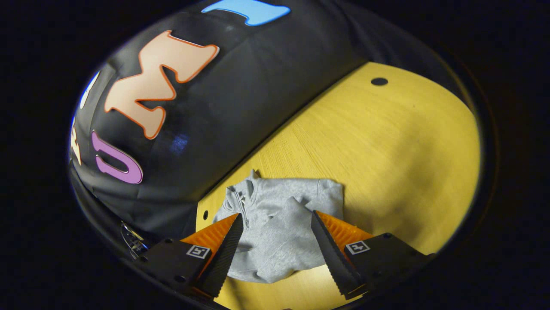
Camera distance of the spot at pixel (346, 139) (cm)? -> 28.8 cm
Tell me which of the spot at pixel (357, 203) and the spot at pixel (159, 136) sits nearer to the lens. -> the spot at pixel (357, 203)
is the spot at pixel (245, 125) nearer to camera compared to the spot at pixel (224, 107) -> no
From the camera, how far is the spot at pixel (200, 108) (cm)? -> 31.3 cm
